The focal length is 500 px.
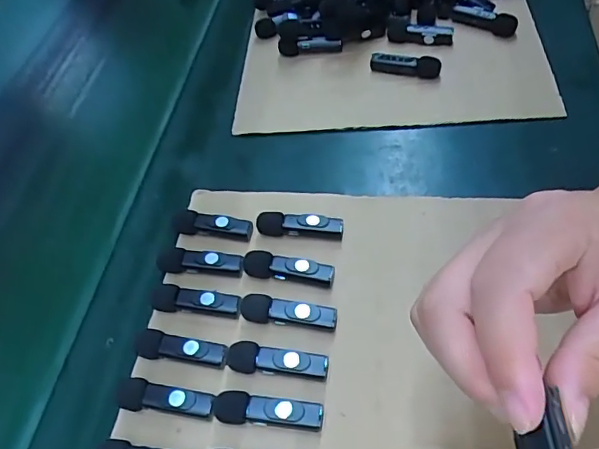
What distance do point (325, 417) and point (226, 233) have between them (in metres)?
0.156

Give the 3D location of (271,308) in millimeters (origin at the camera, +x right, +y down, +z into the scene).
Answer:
(-19, 57, 338)

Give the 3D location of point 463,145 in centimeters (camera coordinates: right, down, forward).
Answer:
(13.9, -6.7, 42.2)

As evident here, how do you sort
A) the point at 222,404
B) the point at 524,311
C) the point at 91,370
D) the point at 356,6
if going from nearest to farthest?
1. the point at 524,311
2. the point at 222,404
3. the point at 91,370
4. the point at 356,6

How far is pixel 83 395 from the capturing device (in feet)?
1.088

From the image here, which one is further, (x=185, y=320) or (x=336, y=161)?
(x=336, y=161)

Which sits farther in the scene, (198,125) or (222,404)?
(198,125)

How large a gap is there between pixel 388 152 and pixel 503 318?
0.289 metres

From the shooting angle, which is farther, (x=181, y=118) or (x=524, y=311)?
(x=181, y=118)

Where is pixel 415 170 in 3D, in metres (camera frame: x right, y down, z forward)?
(0.096, -0.044, 0.412)

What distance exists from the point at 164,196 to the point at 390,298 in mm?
210

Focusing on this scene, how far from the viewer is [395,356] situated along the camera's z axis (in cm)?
32.3

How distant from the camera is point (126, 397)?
315mm

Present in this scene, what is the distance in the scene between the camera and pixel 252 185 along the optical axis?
0.421 m

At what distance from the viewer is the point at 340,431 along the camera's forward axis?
29.6cm

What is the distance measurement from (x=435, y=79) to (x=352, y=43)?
0.098m

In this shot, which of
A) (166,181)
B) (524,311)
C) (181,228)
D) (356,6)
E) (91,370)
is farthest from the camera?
(356,6)

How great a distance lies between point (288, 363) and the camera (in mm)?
312

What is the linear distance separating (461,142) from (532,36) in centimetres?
14.8

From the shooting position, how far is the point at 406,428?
29.5cm

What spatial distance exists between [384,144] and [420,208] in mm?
81

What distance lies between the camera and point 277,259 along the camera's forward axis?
1.173 feet

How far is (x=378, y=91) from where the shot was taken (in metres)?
0.484
